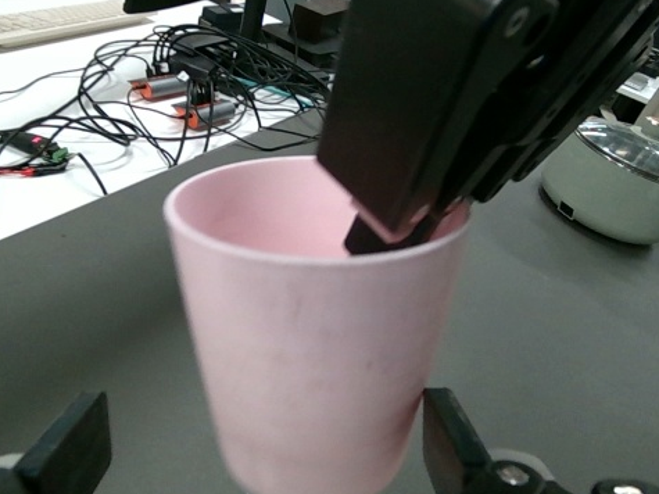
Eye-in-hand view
[request] What's the depth to point (110, 242)?
[reply] 600 millimeters
[request] If you measured straight from point (143, 53) to point (450, 397) with a ruler, what would you get?
[reply] 1064 millimeters
[request] Estimate the camera's range to point (143, 53).
[reply] 1033 millimeters
[request] Going by depth from the camera, is point (649, 444) the nearer one relative to point (296, 368)?
[reply] no
[request] How far do you reckon point (110, 242) is from point (631, 307)?
[reply] 727 millimeters
[request] Check whether the distance from the camera to point (631, 307) exceeds 1700 millimeters.
[reply] no
[request] depth from camera for point (147, 96)
[reply] 888 millimeters
